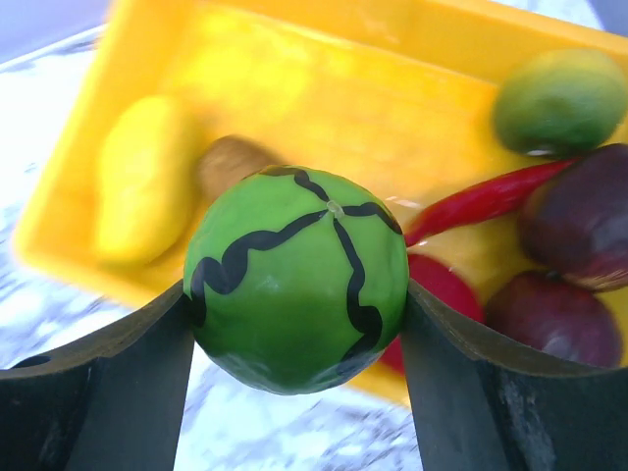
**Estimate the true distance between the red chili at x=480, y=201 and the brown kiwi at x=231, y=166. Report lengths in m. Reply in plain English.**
I'd say 0.165 m.

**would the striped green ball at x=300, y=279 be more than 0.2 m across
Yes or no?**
No

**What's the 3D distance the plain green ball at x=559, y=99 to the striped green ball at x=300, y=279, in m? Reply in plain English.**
Around 0.212 m.

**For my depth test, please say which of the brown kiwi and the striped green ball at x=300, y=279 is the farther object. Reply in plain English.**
It's the brown kiwi.

